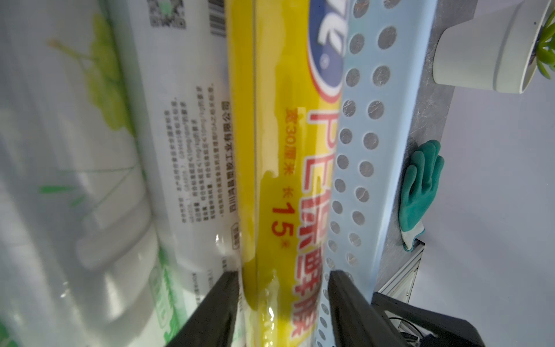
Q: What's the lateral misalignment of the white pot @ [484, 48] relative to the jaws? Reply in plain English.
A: The left/right gap between the gripper fingers and the white pot @ [484, 48] measures 23.3 cm right.
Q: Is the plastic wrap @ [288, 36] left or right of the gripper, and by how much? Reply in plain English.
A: Lining my fingers up with the plastic wrap @ [288, 36] takes a sideways move of 0.2 cm right.
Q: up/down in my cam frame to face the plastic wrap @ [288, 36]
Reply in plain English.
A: Pointing the TCP at the plastic wrap @ [288, 36] means moving it in the image up.
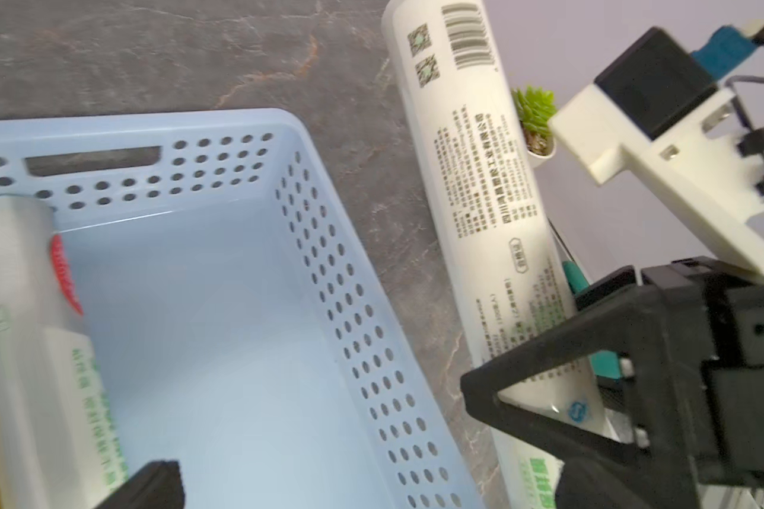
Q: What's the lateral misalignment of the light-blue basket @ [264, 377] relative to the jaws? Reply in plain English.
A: The left/right gap between the gripper fingers and the light-blue basket @ [264, 377] measures 6.8 cm left.
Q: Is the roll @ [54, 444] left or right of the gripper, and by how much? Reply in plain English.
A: Lining my fingers up with the roll @ [54, 444] takes a sideways move of 14.3 cm left.
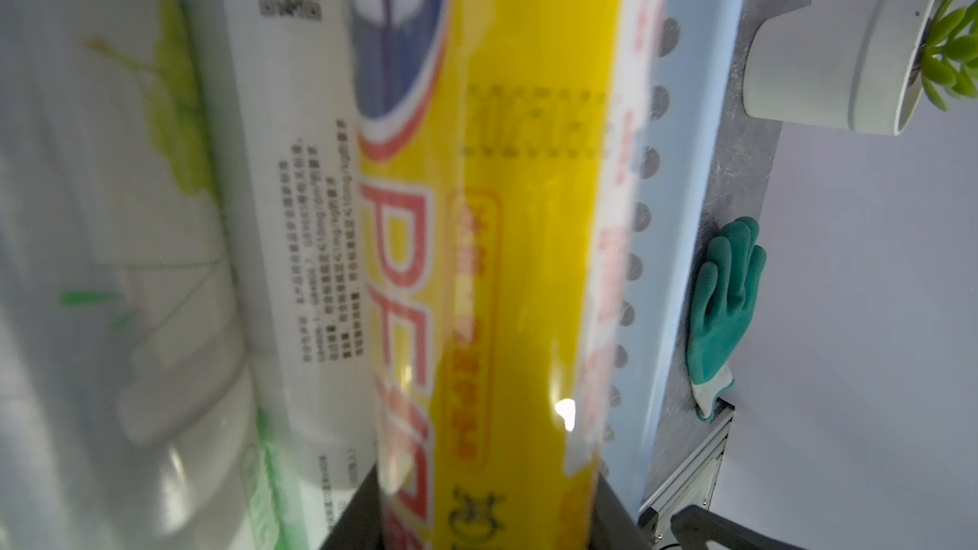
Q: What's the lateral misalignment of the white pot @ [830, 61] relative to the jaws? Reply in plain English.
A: The left/right gap between the gripper fingers and the white pot @ [830, 61] measures 23.2 cm right.
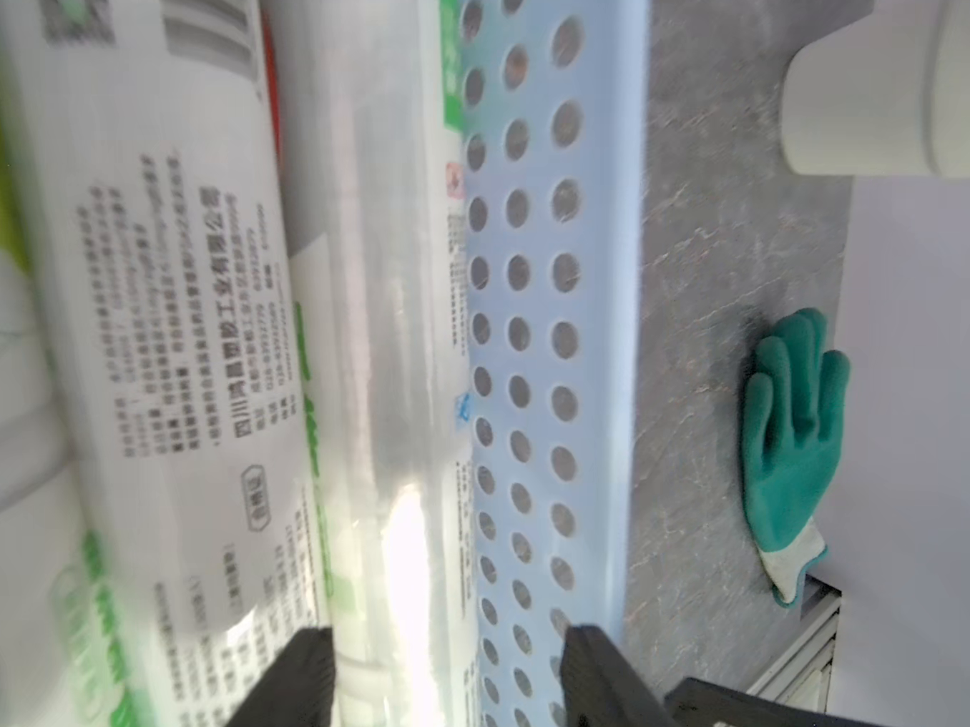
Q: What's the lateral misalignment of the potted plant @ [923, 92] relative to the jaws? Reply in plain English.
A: The left/right gap between the gripper fingers and the potted plant @ [923, 92] measures 22.2 cm right.
